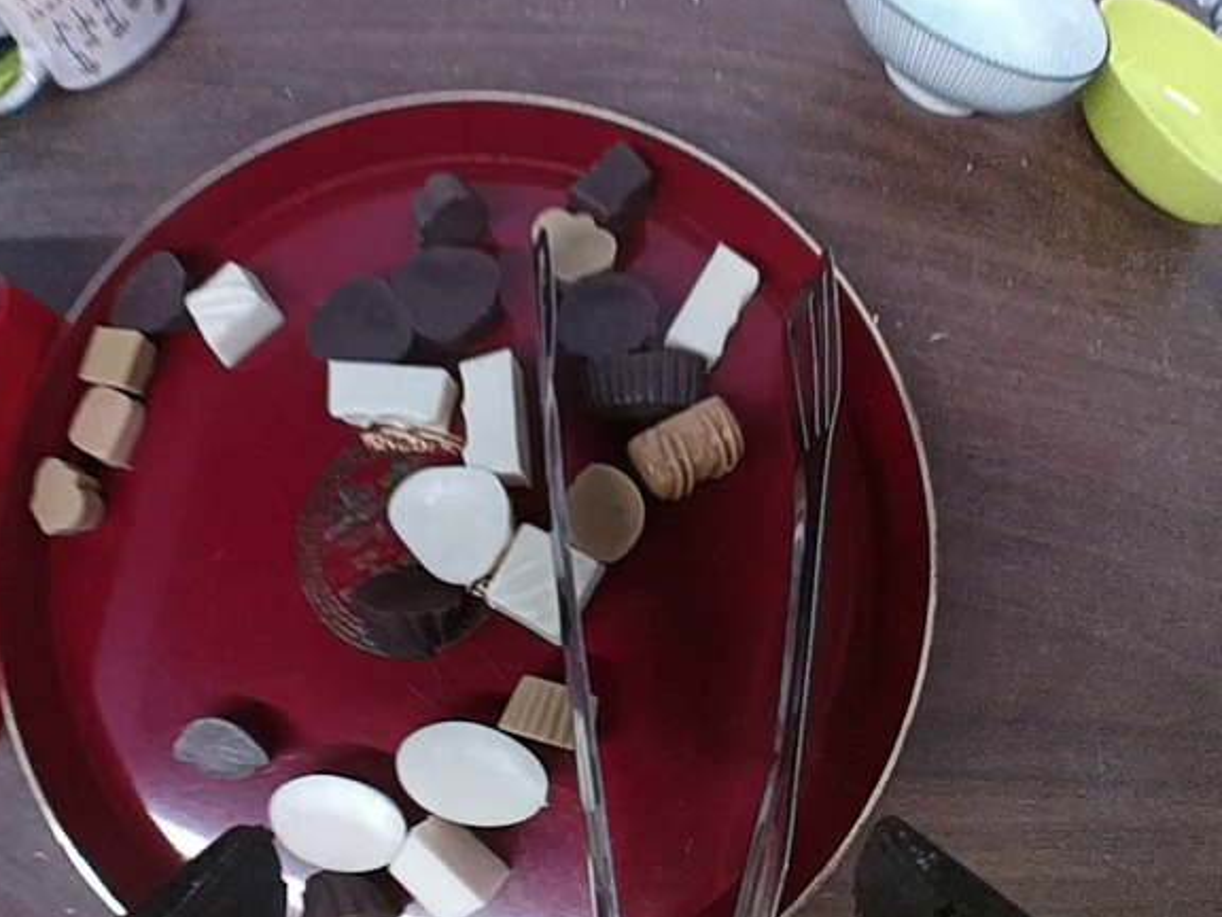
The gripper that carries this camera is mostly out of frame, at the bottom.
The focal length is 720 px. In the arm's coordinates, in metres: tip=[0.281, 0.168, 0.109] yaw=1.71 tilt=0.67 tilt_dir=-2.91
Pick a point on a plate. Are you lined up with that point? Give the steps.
Plate: pixel (158, 620)
Going straight down, the gripper lands at: (585, 797)
Gap right in the picture ≈ -0.142 m
Gap up in the picture ≈ 0.042 m
Picture right, in the arm's axes = (cos(yaw), sin(yaw)) = (cos(1.71), sin(1.71)) = (-0.139, 0.990)
Picture up, in the arm's axes = (-sin(yaw), cos(yaw)) = (-0.990, -0.139)
Move = gap right × picture right + gap up × picture up = -0.142 × (-0.139, 0.990) + 0.042 × (-0.990, -0.139) = (-0.022, -0.146) m
Target = tip + move = (0.281, 0.168) + (-0.022, -0.146) = (0.259, 0.022) m
Length of the move = √((-0.022)² + (-0.146)²) = 0.148 m
Lined up (within 0.02 m)? 0.148 ≥ 0.02, so no
